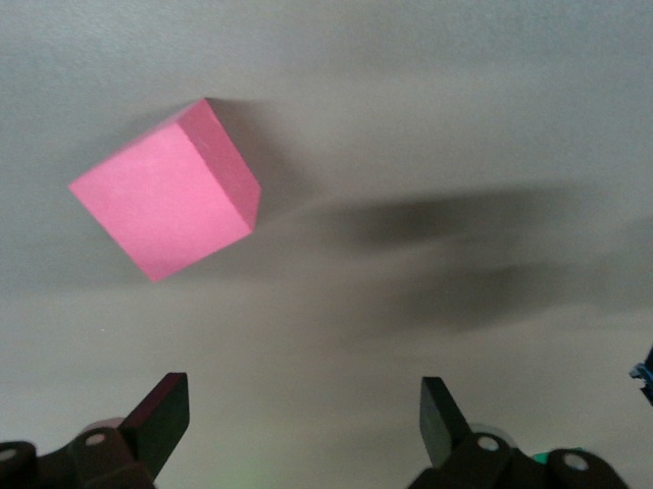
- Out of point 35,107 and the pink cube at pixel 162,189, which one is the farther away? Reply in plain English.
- That's point 35,107.
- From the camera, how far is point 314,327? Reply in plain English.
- Point 314,327 sits about 295 mm away.
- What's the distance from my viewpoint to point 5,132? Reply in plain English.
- Around 212 mm.
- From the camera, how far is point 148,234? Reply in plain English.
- It's 184 mm away.
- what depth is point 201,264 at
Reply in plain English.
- Around 261 mm.
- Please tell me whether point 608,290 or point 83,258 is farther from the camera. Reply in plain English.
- The more distant is point 608,290.
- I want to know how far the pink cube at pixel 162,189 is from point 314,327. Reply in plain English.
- Somewhere around 160 mm.
